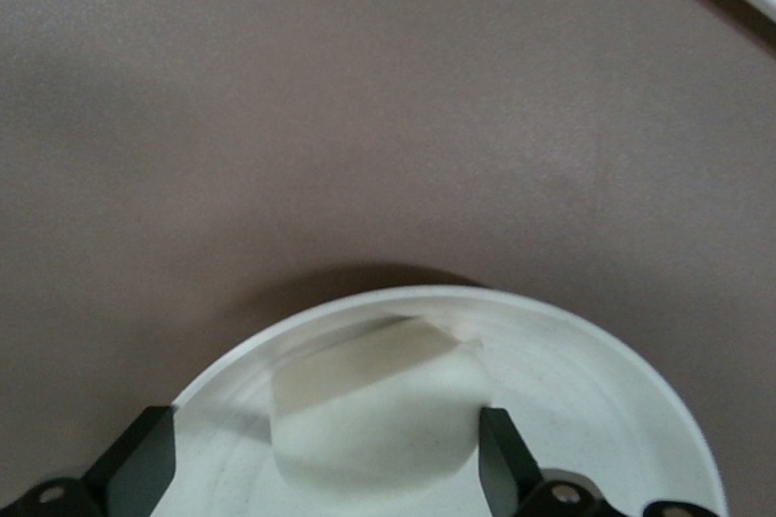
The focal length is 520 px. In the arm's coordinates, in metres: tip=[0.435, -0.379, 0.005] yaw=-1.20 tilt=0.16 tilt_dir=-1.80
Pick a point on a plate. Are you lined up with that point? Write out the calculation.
Plate: at (593, 411)
Spot straight below the gripper: (327, 438)
Error right in the picture ≈ 0.092 m
Error up in the picture ≈ 0.001 m
Picture right, in the arm's axes = (cos(yaw), sin(yaw)) = (cos(-1.20), sin(-1.20)) = (0.362, -0.932)
Picture up, in the arm's axes = (-sin(yaw), cos(yaw)) = (0.932, 0.362)
Move = error right × picture right + error up × picture up = 0.092 × (0.362, -0.932) + 0.001 × (0.932, 0.362) = (0.034, -0.085) m
New position = tip + move = (0.435, -0.379) + (0.034, -0.085) = (0.469, -0.464) m
Length of the move = √(0.034² + (-0.085)²) = 0.092 m
Lined up (within 0.02 m)? 0.092 ≥ 0.02, so no
